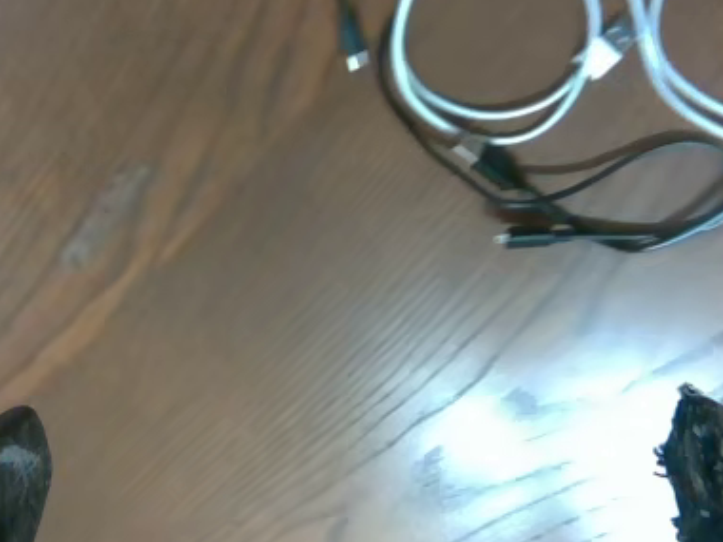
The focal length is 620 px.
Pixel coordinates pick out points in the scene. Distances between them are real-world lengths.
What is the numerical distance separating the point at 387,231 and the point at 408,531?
18.1cm

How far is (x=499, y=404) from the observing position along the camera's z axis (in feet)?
1.093

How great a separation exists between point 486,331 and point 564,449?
77 mm

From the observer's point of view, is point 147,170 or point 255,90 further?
point 147,170

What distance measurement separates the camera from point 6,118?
1.128 feet

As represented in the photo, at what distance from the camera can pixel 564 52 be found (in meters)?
0.277

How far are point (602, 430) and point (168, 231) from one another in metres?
0.257

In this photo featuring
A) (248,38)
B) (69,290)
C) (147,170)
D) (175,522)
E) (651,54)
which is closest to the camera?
(651,54)

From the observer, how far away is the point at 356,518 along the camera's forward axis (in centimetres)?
37.3

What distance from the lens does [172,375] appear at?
1.218ft

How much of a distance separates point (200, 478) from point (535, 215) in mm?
258

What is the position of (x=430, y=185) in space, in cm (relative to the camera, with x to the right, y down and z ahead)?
(3.4, -4.3, 30.7)

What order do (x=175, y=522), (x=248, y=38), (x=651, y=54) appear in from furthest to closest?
(x=175, y=522), (x=248, y=38), (x=651, y=54)

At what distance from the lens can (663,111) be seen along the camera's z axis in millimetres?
276

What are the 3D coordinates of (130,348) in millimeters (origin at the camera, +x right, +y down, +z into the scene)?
(-141, 47, 372)

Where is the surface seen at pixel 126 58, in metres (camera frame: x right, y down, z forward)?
(-0.125, -0.113, 0.320)

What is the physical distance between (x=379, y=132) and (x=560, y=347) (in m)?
0.142

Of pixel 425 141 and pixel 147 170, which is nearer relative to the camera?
pixel 425 141

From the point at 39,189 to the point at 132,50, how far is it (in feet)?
0.337

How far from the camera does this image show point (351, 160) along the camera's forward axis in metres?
0.312

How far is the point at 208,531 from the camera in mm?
400

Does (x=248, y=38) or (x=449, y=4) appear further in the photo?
(x=248, y=38)

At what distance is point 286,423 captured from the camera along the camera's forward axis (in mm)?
364
